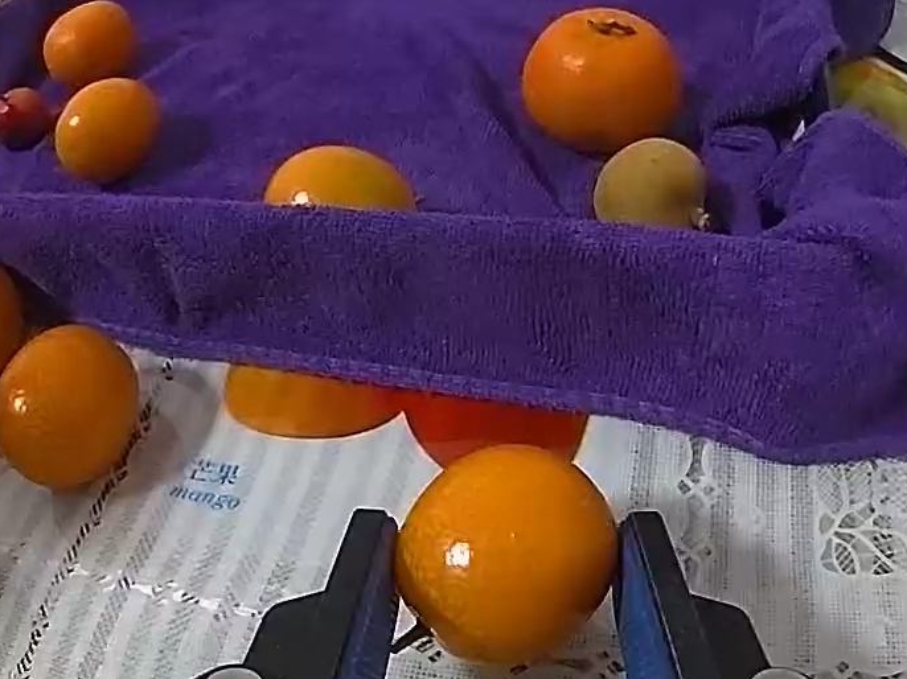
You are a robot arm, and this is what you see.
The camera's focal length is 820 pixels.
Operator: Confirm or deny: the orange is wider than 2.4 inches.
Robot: No.
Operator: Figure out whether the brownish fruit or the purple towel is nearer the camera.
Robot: purple towel
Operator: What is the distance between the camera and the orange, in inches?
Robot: 4.1
